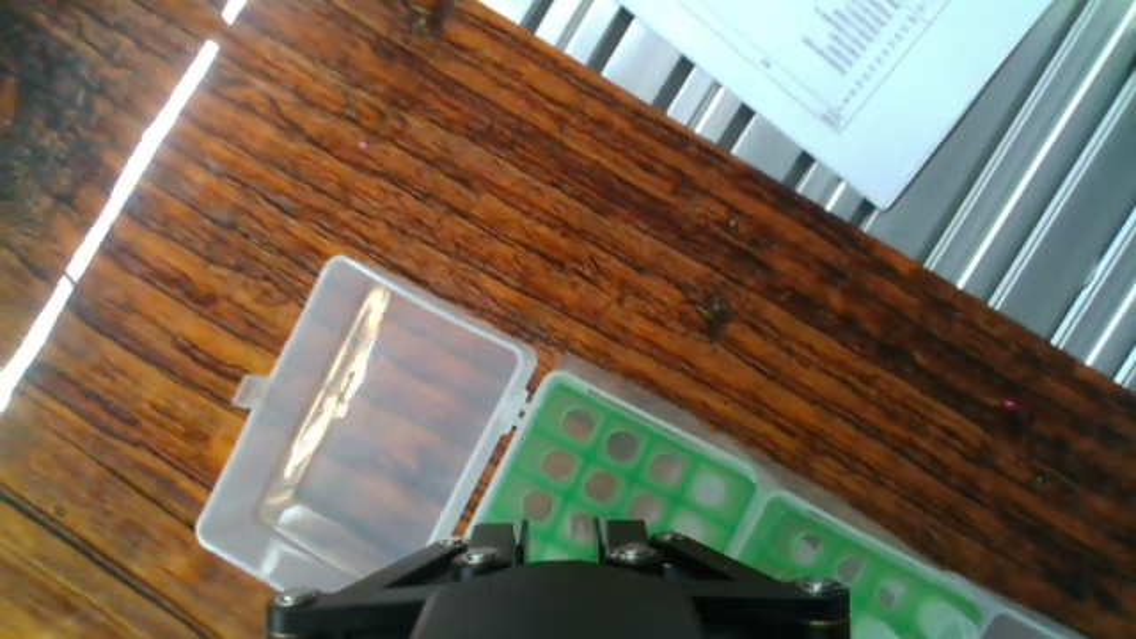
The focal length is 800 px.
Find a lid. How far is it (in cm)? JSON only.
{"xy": [393, 398], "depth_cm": 42.0}
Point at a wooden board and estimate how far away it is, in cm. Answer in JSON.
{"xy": [400, 141], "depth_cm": 41.9}
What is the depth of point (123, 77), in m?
0.418
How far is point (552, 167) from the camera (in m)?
0.419
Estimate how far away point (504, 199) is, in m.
0.420
